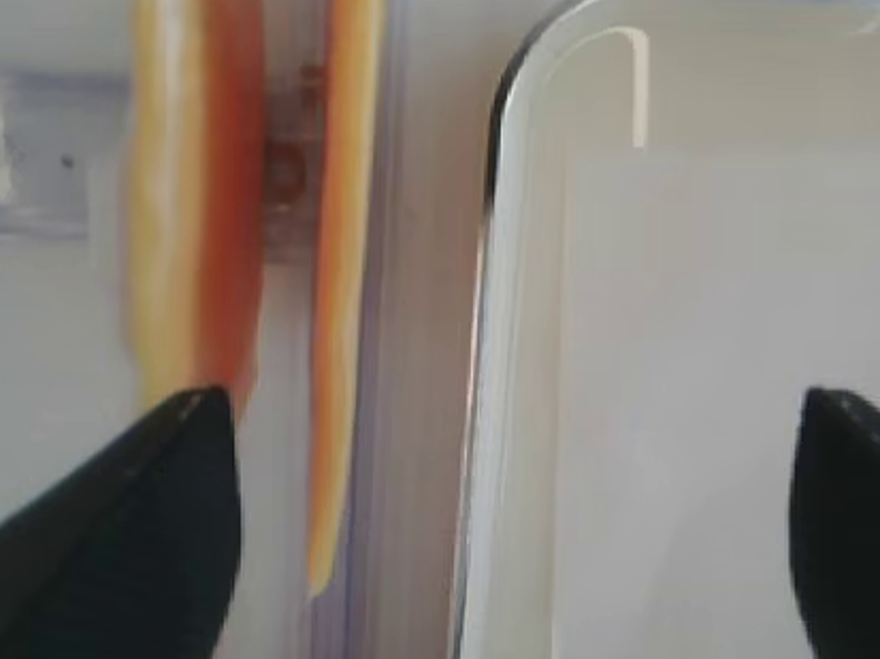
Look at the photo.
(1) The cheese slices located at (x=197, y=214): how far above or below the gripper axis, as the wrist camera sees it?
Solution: 2.1 cm up.
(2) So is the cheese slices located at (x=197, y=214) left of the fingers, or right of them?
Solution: Left.
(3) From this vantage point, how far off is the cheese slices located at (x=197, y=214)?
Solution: 12.8 cm.
